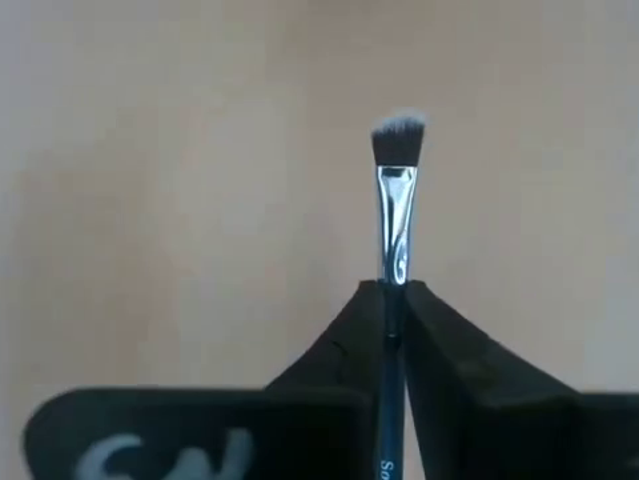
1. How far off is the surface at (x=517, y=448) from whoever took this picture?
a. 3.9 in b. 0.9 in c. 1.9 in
c. 1.9 in
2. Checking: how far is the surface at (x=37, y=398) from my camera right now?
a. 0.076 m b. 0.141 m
b. 0.141 m
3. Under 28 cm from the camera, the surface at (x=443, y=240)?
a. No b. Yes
b. Yes
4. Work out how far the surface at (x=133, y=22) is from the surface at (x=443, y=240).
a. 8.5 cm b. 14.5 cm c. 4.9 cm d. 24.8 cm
b. 14.5 cm
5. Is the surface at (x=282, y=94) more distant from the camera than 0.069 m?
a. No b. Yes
b. Yes
